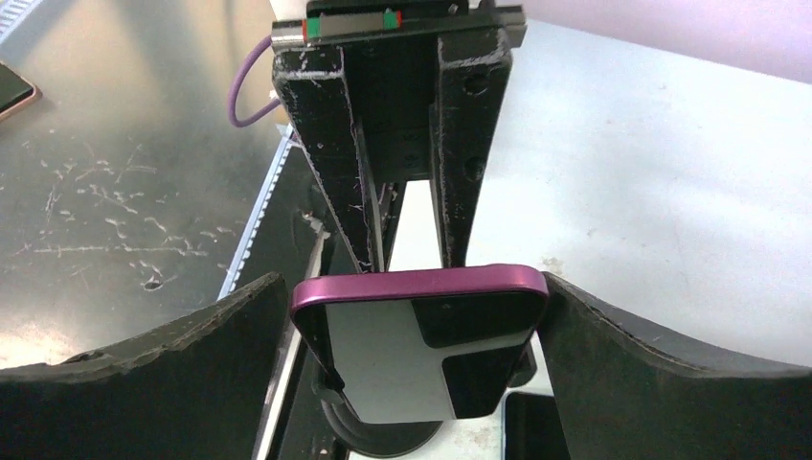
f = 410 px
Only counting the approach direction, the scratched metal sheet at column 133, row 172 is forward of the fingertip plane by two hundred twenty-two millimetres.
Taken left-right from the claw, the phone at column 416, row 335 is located three millimetres to the right.
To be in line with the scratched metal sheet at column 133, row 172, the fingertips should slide two hundred seventy-three millimetres to the left.
